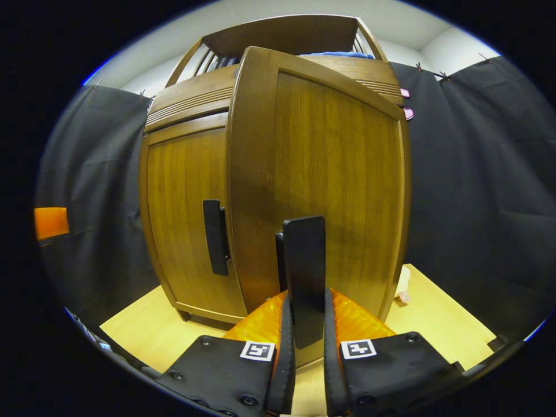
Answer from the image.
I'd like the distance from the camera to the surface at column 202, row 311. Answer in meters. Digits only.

0.387

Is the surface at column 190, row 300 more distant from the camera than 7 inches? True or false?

True.

